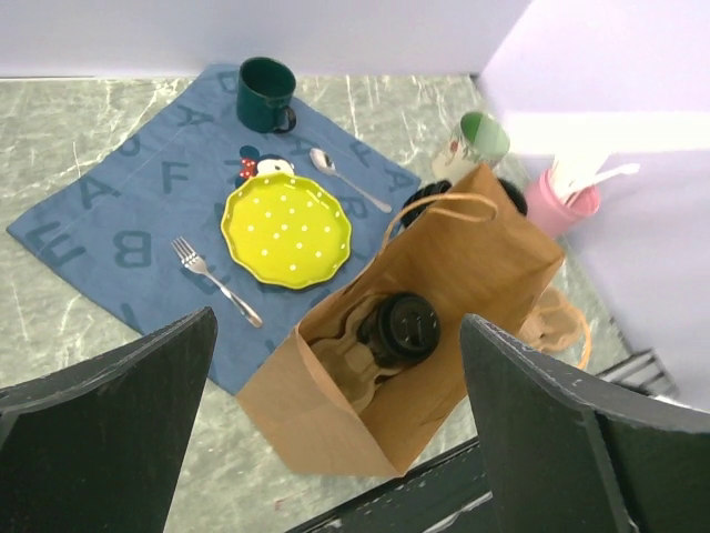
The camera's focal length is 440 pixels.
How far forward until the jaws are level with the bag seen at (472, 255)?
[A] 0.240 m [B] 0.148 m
A
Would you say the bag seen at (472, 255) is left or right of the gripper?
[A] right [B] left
A
